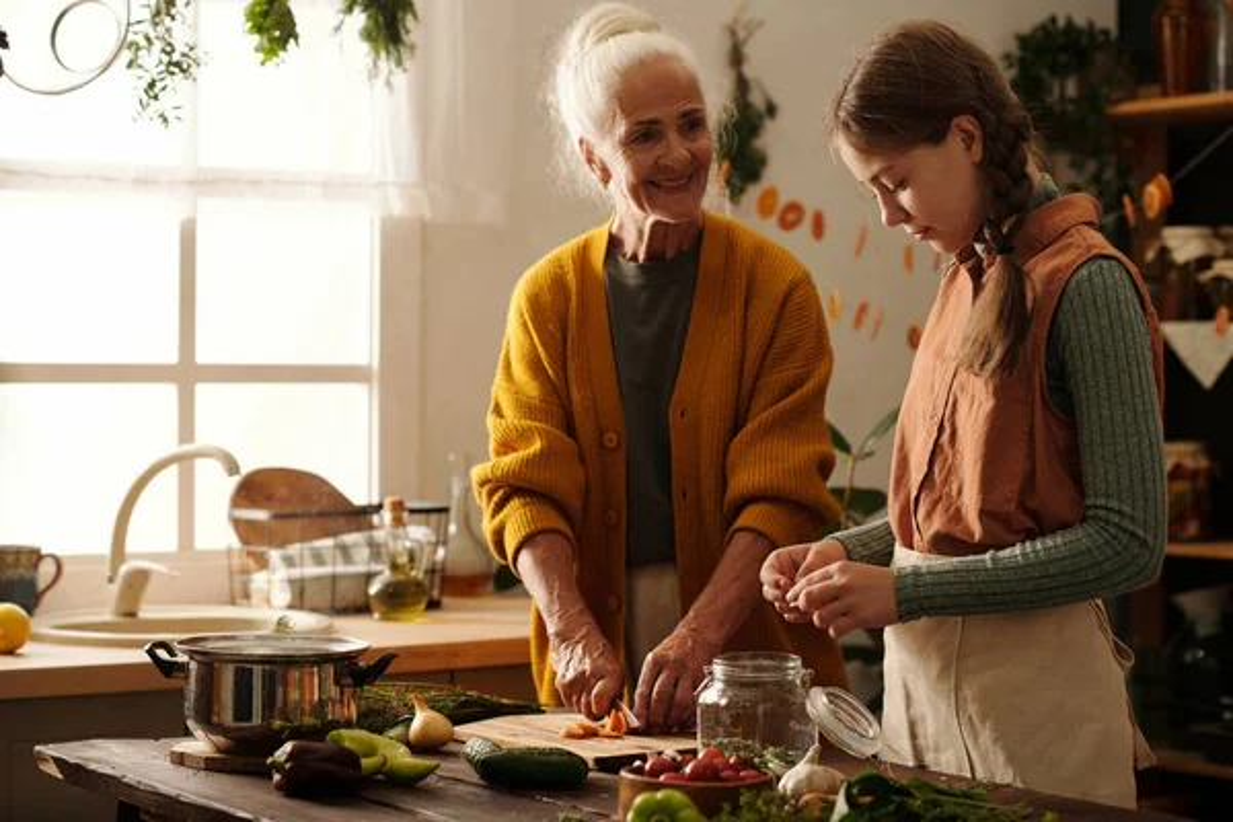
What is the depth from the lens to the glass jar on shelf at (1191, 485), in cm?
429.7
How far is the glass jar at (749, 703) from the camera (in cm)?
185.6
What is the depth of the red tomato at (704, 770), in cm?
162.6
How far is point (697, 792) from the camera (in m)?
1.599
